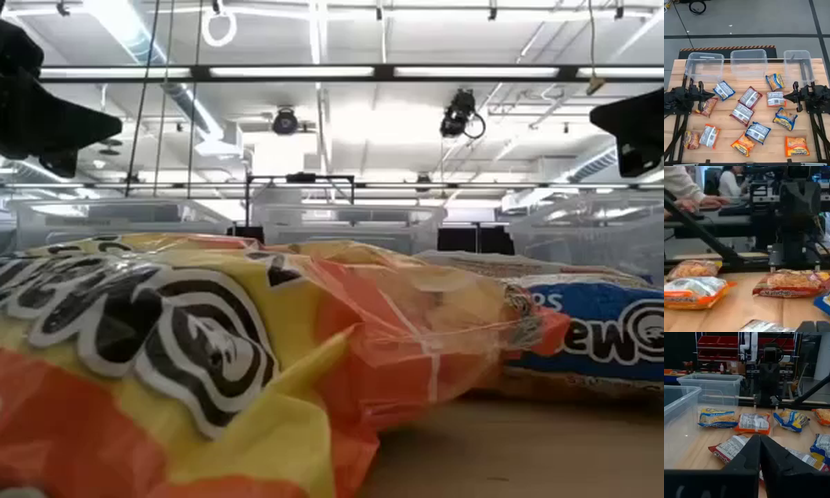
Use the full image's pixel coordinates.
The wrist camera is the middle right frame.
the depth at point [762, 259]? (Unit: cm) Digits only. 81
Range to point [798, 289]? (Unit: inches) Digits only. 23
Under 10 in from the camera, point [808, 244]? no
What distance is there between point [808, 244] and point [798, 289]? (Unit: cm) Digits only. 21
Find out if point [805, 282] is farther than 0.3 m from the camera yes
